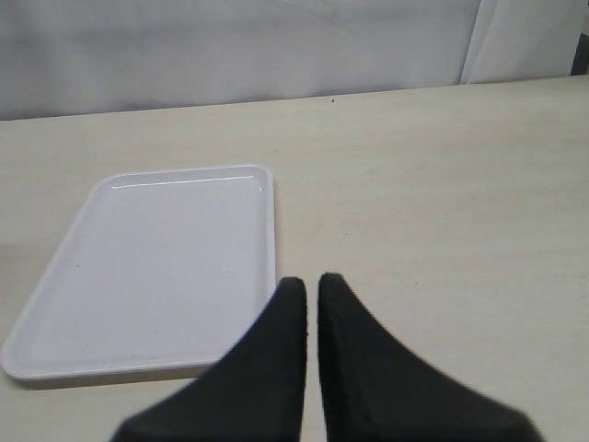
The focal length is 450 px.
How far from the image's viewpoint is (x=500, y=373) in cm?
30.9

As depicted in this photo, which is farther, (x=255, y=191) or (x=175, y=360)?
(x=255, y=191)

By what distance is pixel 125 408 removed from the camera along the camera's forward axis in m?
0.30

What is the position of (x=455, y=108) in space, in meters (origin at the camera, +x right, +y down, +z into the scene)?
(0.237, -0.139, 0.670)

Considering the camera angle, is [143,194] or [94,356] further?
[143,194]

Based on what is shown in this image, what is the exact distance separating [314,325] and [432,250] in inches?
5.43

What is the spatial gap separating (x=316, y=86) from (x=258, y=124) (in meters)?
0.13

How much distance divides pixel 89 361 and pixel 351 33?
0.55 m

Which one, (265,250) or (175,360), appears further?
(265,250)

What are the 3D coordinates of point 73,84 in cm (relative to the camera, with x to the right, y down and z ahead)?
(-33.7, -18.1, 69.9)

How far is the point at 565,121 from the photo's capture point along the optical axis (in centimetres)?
61.5

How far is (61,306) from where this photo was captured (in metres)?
0.38

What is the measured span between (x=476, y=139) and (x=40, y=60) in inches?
24.63

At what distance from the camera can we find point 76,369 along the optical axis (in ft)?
1.05

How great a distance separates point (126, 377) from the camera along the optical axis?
320 mm

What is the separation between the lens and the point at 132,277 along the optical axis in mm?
402

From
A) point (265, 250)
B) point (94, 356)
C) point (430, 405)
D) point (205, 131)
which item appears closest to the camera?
point (430, 405)

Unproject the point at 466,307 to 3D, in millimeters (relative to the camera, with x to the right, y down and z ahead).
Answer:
(135, 82, 357)

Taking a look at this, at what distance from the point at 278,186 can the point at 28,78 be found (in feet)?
1.48

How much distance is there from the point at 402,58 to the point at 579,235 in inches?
15.50

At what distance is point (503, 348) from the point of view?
32.4 centimetres

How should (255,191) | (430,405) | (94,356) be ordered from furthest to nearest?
(255,191) > (94,356) > (430,405)

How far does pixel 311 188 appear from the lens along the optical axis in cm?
50.8
